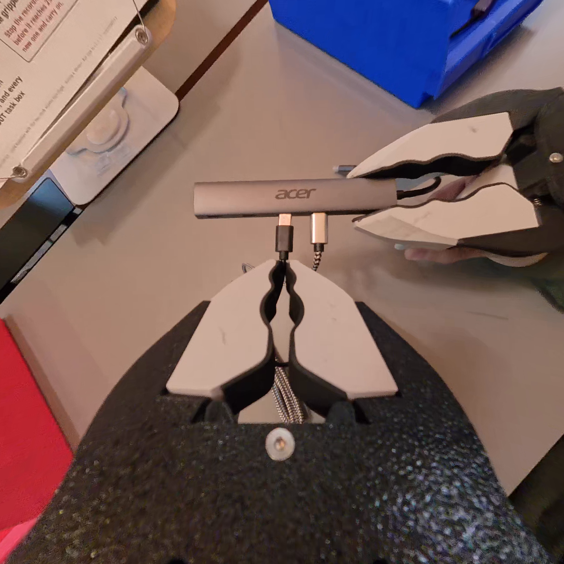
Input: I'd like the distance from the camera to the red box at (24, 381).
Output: Around 30.5 centimeters.
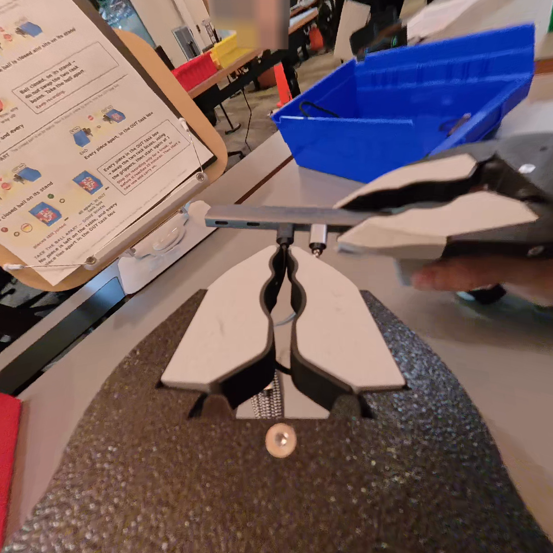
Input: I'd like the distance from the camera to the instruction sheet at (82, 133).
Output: Around 33.6 centimeters.
